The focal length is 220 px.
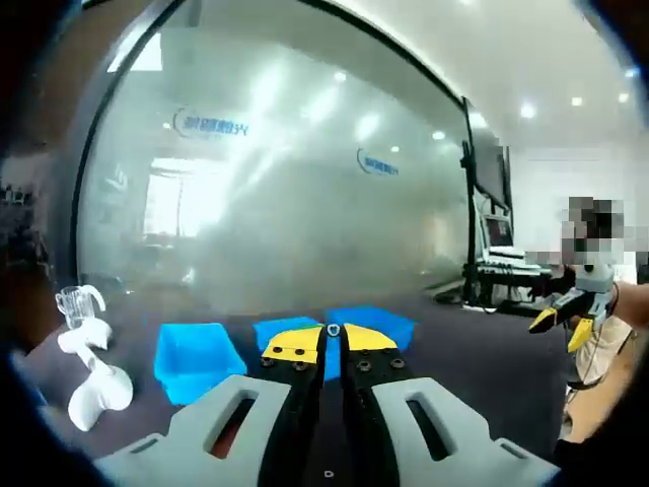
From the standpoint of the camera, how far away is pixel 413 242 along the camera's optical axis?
3.072 feet

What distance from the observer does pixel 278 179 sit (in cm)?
61.4

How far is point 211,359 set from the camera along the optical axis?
288 millimetres

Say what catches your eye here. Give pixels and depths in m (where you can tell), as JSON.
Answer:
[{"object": "small round washer", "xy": [334, 330]}, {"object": "dark matte tabletop", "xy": [478, 351], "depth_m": 0.313}]

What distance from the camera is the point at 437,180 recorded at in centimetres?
106.5

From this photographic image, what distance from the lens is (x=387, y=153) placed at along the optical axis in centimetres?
85.4

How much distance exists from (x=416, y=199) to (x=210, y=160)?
863 millimetres

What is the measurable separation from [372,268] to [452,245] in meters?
0.678

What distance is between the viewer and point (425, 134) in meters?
1.026

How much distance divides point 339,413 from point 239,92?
81.6 centimetres

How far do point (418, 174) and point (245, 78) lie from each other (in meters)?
0.862

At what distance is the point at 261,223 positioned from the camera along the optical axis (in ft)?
1.938

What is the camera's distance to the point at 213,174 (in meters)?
0.516

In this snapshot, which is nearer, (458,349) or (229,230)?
(458,349)

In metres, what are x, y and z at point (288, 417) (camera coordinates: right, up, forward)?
(-0.012, -0.053, 0.045)

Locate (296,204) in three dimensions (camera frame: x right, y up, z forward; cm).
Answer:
(-10.4, 9.5, 64.6)

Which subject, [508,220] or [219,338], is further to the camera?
[508,220]

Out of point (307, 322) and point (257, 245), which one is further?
point (257, 245)
